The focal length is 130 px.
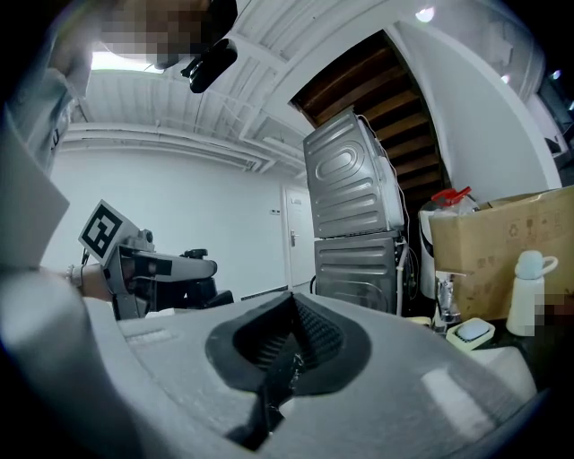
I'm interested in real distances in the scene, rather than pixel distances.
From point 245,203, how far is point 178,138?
4.528 ft

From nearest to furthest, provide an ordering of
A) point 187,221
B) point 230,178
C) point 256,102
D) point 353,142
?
point 353,142 → point 256,102 → point 187,221 → point 230,178

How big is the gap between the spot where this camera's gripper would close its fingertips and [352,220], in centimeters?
71.1

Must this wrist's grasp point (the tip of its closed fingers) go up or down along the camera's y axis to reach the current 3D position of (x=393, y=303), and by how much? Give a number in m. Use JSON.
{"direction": "down", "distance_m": 0.334}

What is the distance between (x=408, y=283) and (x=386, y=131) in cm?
159.8

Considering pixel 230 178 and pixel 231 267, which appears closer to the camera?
pixel 231 267

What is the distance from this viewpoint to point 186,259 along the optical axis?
145 millimetres

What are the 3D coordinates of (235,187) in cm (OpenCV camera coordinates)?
(-89.0, -60.5, 207.1)

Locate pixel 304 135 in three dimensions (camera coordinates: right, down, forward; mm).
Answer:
(204, -1291, 1750)

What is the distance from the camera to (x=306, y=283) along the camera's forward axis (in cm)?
270.5

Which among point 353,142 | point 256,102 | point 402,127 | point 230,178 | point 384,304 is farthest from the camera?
point 230,178

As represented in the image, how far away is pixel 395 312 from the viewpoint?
50.3 centimetres

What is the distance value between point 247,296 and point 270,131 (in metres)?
2.554

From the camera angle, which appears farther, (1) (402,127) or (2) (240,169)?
(2) (240,169)

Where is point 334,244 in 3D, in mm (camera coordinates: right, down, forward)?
(271, 117, 794)

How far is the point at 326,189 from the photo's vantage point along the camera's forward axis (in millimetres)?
851

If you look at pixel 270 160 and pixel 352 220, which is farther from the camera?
pixel 270 160

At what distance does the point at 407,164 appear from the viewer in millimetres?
1368

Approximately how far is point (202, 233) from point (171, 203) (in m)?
0.579

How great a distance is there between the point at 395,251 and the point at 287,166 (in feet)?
8.475

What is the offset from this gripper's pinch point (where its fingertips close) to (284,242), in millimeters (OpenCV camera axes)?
(-98, 277, 2430)

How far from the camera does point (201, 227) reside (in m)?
1.675

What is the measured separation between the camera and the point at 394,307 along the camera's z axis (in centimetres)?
51.1

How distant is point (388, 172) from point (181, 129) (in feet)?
8.320

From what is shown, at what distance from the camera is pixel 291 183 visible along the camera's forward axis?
9.356 ft

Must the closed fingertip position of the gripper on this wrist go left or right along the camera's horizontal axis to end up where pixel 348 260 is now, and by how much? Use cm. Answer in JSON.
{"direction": "right", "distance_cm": 33.7}

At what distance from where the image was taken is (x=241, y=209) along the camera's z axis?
2094mm
